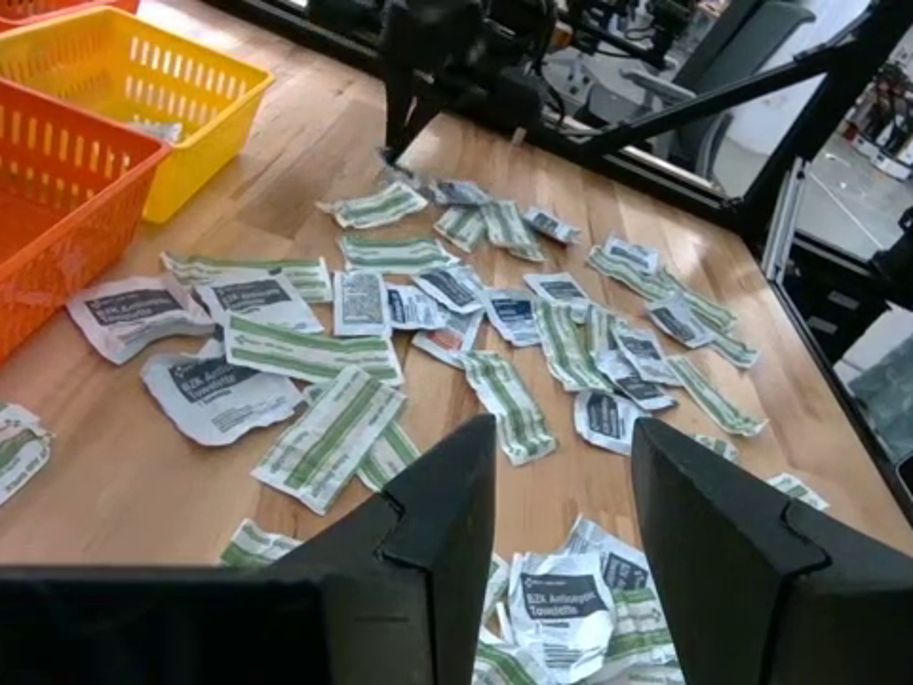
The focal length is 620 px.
Would the gripper, opening to 6 cm, be too small for the green-striped adhesive bandage packet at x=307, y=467? (yes/no) Answer: no
the spot where the green-striped adhesive bandage packet at x=307, y=467 is: what camera-relative move (left/right, up/down, forward/back) gets the orange basket at x=23, y=172 there? Answer: right by 15.9 cm, then down by 14.1 cm, then back by 4.2 cm
